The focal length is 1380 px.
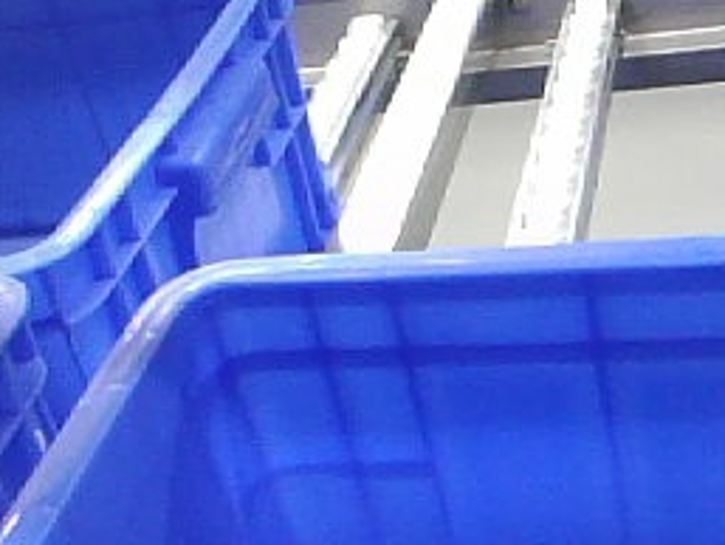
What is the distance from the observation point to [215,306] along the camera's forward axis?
1.477ft

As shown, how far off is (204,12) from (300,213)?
0.114 metres

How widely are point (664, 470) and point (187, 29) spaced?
1.310 ft

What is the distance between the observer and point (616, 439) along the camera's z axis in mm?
442

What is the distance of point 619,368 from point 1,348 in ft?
0.637

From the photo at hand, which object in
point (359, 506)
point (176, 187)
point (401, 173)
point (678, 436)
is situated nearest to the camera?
point (678, 436)

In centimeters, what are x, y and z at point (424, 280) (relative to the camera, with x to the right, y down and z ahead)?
(1.9, 0.3, 42.7)

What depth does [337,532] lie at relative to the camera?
19.44 inches

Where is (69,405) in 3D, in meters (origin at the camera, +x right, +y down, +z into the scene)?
(-0.103, 0.047, 0.490)

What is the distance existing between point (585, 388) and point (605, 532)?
6.2 centimetres

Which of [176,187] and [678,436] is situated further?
[176,187]

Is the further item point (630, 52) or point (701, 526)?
point (630, 52)

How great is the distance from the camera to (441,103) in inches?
33.91

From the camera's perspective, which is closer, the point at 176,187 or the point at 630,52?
the point at 176,187

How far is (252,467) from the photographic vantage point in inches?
18.79

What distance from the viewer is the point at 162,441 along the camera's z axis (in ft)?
1.395

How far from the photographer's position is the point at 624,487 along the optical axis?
45.2 centimetres

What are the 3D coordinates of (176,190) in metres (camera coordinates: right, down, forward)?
(-0.075, -0.033, 0.569)

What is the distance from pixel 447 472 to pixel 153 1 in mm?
366

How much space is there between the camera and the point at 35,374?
1.532 feet

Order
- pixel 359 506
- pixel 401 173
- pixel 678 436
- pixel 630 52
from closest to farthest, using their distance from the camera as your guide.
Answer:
1. pixel 678 436
2. pixel 359 506
3. pixel 401 173
4. pixel 630 52

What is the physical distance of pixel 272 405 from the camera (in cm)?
46.8

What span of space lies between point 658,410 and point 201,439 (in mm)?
148
